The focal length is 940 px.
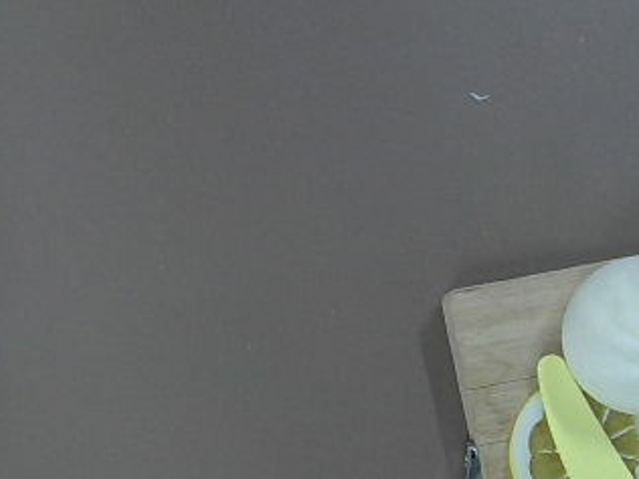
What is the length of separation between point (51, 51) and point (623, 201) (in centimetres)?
24.8

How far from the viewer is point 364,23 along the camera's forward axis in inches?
16.24

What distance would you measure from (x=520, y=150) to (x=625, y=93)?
5.3cm

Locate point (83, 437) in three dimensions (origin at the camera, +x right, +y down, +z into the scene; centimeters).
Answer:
(-9.4, 7.9, 37.0)

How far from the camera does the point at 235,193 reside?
394mm

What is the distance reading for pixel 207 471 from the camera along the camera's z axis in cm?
36.8

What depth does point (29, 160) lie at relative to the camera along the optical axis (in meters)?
0.395

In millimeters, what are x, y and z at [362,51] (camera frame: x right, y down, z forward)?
(19, -79, 410)

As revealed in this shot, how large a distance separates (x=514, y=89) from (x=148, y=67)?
155 millimetres

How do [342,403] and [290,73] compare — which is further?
[290,73]

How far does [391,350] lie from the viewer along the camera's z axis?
382 millimetres

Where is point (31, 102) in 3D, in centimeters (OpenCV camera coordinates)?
(-11.9, -5.6, 40.0)

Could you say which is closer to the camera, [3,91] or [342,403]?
[342,403]

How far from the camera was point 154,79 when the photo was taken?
404 mm

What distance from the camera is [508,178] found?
1.310 ft

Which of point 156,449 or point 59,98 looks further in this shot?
point 59,98

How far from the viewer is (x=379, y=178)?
1.304 ft

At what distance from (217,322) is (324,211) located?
0.064m

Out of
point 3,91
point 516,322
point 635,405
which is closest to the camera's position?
point 635,405

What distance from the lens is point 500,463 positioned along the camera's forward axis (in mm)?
356

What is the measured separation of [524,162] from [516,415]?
109mm

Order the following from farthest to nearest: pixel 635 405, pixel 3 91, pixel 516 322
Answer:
pixel 3 91 > pixel 516 322 > pixel 635 405

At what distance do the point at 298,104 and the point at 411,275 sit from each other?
87 mm
